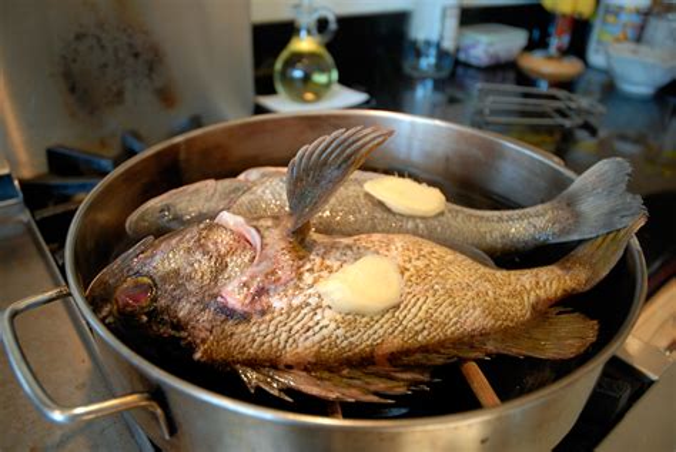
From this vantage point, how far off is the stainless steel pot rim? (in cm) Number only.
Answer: 48.4
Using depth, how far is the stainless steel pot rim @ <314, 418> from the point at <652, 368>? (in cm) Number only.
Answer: 32.3
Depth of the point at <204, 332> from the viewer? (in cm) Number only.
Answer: 59.8
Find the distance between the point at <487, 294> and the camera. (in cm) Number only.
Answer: 63.5
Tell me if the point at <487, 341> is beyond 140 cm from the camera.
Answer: Nope.
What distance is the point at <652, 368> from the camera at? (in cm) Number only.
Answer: 66.3
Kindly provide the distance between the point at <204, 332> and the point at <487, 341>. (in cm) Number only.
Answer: 21.5
